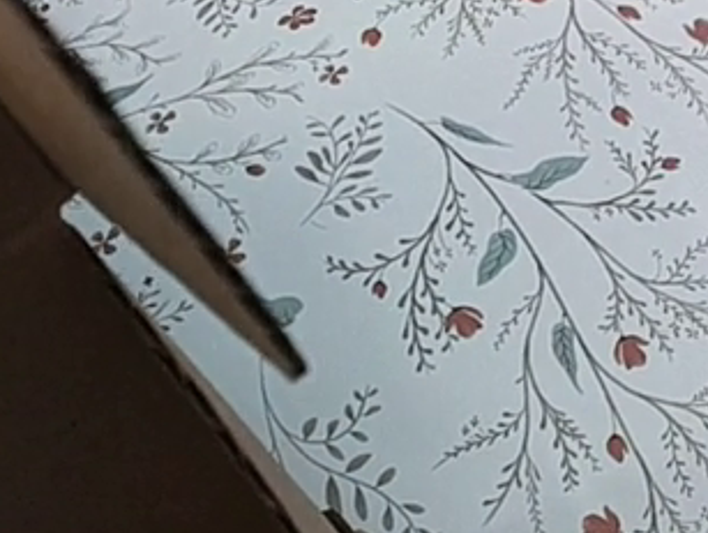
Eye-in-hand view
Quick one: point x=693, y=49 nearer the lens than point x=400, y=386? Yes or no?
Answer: No
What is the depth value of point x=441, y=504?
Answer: About 21.5 cm from the camera.
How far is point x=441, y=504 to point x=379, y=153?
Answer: Somewhere around 13.3 cm.
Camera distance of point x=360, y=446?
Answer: 22.9 cm, roughly.
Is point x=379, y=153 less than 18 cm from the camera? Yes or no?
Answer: No
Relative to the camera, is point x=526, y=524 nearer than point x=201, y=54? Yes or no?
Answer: Yes
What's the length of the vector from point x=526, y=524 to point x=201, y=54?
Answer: Estimated: 24.7 cm.
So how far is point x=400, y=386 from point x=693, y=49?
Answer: Looks like 18.5 cm.
